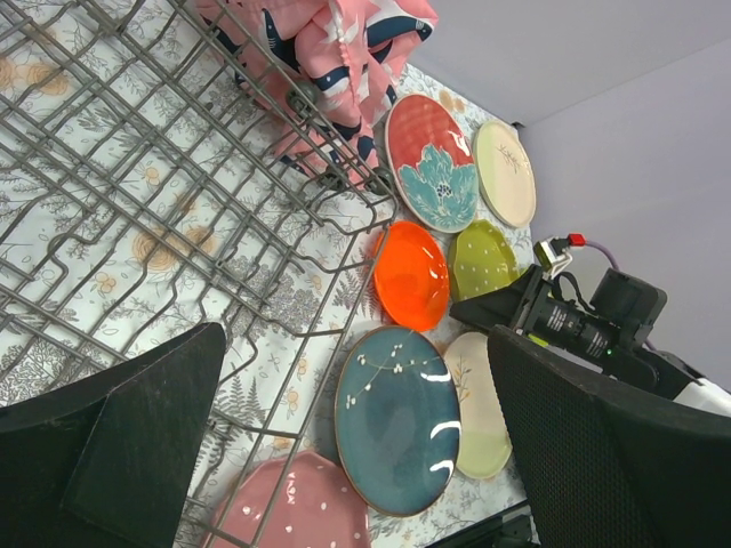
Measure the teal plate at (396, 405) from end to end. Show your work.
True size ≈ 21.1 cm
Edge pixels: (392, 326), (403, 517)
Size in the image = sqrt((403 - 392)^2 + (517 - 326)^2) = 191 px
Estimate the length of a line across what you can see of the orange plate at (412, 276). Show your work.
True size ≈ 14.5 cm
Edge pixels: (411, 223), (411, 328)
Size in the image = 328 - 223 = 105 px
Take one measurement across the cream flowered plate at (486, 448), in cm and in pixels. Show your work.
True size ≈ 21.3 cm
Edge pixels: (469, 332), (486, 477)
Size in the image = sqrt((486 - 469)^2 + (477 - 332)^2) = 146 px
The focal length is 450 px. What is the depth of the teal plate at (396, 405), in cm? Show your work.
Distance from the camera = focal length * true size / size in the image = 450 * 21.1 / 191 = 49.7 cm
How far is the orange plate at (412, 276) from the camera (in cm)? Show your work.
Distance from the camera = focal length * true size / size in the image = 450 * 14.5 / 105 = 62.1 cm
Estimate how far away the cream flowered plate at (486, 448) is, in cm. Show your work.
Distance from the camera = focal length * true size / size in the image = 450 * 21.3 / 146 = 65.7 cm
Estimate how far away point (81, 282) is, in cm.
35.0
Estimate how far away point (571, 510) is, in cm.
9.0
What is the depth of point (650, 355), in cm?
50.9
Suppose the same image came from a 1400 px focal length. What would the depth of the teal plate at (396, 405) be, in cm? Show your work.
Distance from the camera = focal length * true size / size in the image = 1400 * 21.1 / 191 = 154.7 cm
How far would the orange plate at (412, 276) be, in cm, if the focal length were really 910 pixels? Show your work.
Distance from the camera = focal length * true size / size in the image = 910 * 14.5 / 105 = 125.7 cm
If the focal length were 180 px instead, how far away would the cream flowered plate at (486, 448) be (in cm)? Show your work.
Distance from the camera = focal length * true size / size in the image = 180 * 21.3 / 146 = 26.3 cm
